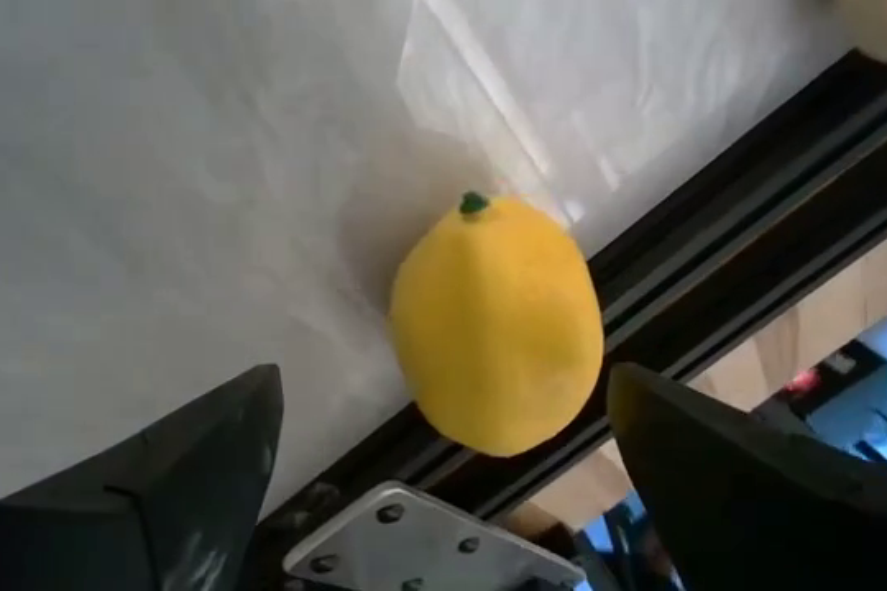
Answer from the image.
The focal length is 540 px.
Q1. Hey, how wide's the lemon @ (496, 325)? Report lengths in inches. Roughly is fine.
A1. Approximately 2 in.

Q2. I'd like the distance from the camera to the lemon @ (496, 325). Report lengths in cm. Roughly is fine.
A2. 10 cm, roughly.

